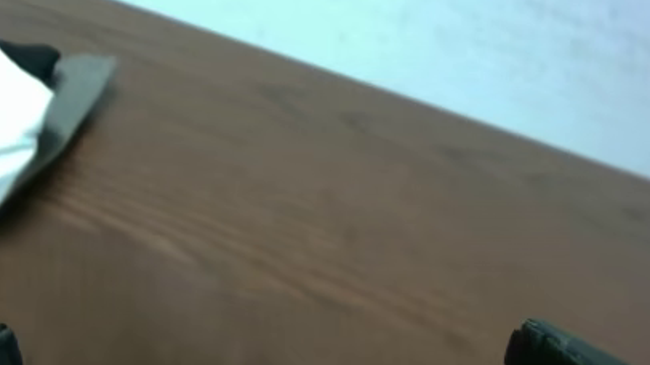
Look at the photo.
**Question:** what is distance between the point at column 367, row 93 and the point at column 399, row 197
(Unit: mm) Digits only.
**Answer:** 188

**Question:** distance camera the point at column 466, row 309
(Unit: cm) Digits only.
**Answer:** 36.6

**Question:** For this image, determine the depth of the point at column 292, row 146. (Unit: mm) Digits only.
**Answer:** 453

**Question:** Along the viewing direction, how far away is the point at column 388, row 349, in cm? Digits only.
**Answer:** 31.3

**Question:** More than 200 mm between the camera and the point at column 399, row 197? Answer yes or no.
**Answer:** yes

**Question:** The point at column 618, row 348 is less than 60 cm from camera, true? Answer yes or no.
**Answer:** yes

